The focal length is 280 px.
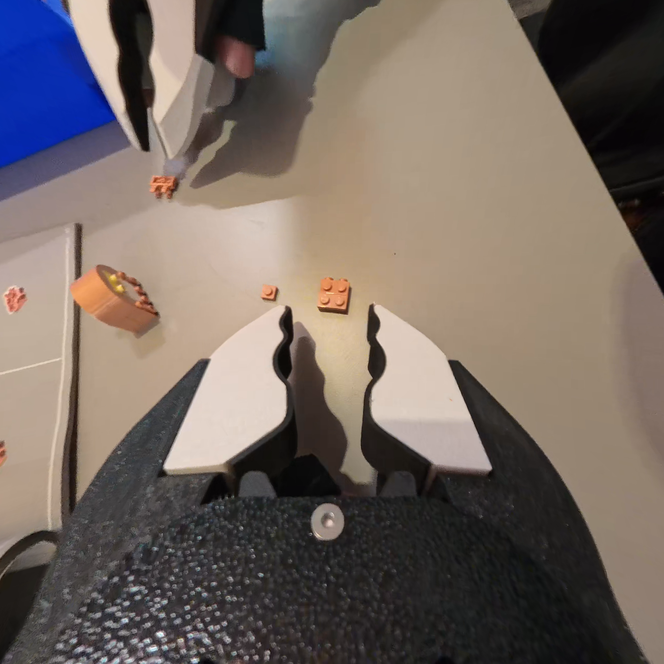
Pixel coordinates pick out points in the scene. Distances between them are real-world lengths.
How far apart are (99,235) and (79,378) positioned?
0.095m

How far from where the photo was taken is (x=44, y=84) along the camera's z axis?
0.178m

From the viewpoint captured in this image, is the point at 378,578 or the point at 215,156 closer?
the point at 378,578

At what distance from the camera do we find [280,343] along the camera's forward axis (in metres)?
0.099

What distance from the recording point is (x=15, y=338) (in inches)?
6.72

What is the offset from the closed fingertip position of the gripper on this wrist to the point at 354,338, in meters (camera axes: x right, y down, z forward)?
(0.013, 0.014, 0.009)

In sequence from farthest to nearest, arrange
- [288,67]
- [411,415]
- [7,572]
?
[288,67] > [7,572] > [411,415]

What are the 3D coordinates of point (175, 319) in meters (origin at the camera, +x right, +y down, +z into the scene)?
(-0.093, -0.008, 0.166)

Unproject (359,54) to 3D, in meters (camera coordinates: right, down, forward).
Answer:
(0.020, -0.201, 0.202)

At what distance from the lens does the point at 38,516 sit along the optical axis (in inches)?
5.51

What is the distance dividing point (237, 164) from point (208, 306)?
102mm

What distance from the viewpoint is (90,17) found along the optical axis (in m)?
0.135

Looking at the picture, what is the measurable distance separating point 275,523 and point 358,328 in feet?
0.370

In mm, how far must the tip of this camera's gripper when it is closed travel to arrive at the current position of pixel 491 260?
94

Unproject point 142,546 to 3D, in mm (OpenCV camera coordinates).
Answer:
(-31, 35, 46)

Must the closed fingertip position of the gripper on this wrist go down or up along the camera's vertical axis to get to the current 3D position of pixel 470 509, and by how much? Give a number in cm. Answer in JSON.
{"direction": "down", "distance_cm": 4.5}

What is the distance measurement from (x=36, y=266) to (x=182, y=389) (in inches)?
7.55

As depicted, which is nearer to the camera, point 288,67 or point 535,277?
point 535,277

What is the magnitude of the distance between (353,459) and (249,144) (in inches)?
8.31

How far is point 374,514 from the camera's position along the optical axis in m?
0.050

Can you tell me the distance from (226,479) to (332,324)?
102mm

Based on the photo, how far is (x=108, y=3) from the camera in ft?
0.432

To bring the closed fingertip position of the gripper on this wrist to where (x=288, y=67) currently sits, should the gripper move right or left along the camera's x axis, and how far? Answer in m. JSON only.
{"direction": "left", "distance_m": 0.031}

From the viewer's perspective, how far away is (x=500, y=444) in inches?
2.61

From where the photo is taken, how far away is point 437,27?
0.200 meters

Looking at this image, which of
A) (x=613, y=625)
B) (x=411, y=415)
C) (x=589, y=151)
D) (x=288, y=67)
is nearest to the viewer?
(x=613, y=625)

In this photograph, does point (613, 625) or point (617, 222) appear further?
point (617, 222)
